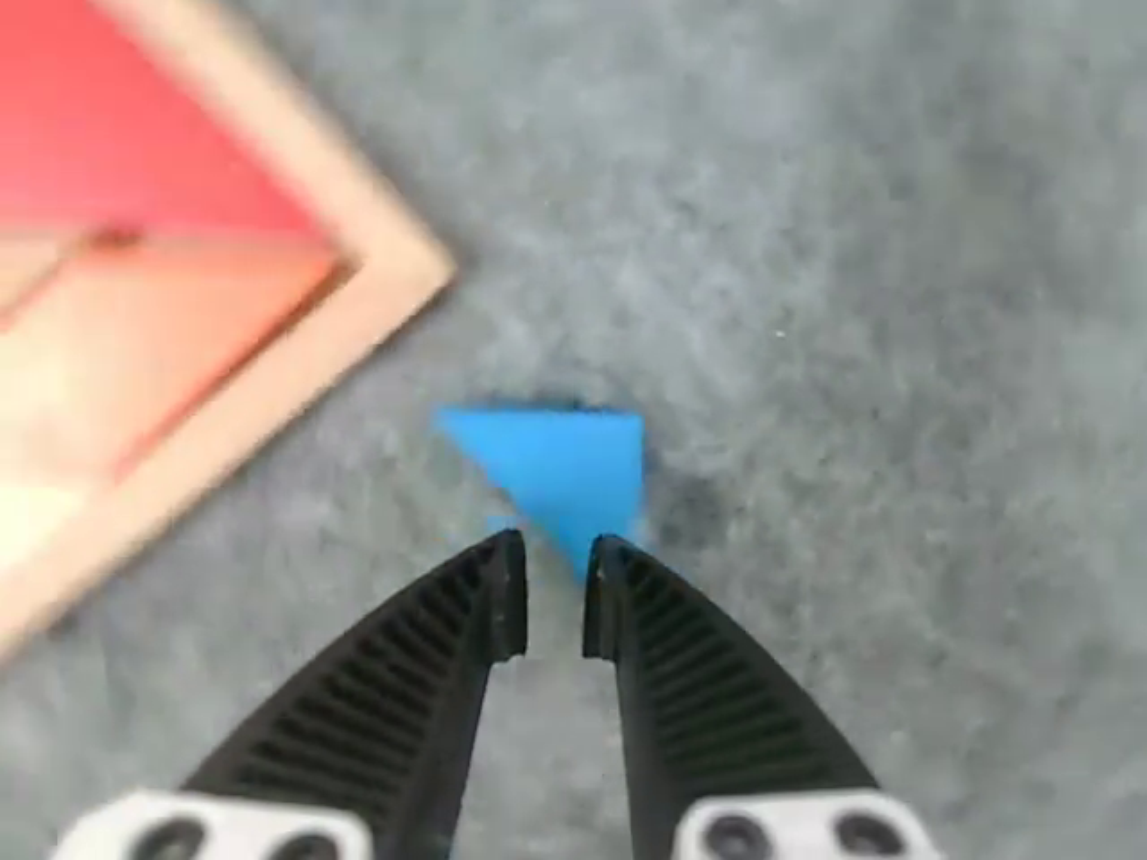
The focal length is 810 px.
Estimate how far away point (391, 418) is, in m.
0.134
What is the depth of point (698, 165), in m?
0.134
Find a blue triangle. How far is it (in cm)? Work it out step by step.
Location: (567, 466)
Edge pixels: (510, 496), (600, 413)
Size in pixels = sqrt((600 - 510)^2 + (496 - 413)^2) = 122 px
Real size: about 2.1 cm
Distance = focal length * real size / size in pixels = 810 * 2.1 / 122 = 13.9 cm
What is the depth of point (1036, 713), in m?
0.168
